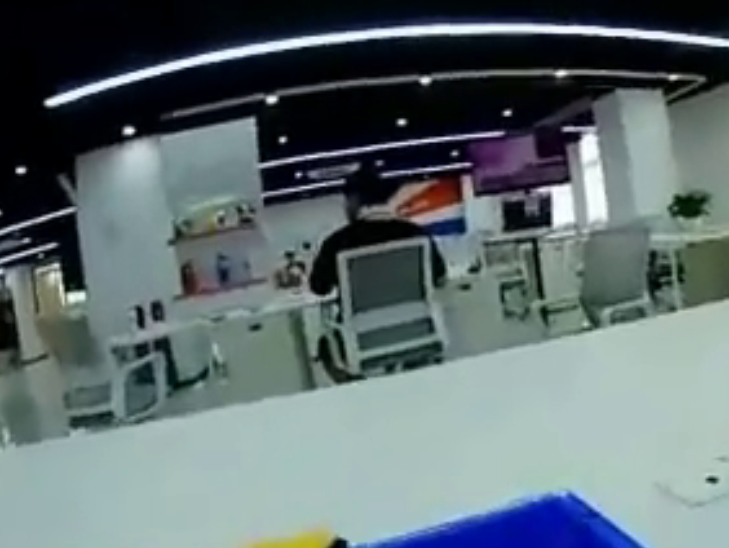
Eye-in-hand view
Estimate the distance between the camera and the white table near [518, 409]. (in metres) Approximately 0.59 metres.
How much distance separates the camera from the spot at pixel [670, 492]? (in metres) Approximately 0.33 metres.
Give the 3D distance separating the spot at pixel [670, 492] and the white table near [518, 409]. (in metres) Approximately 0.27 metres.
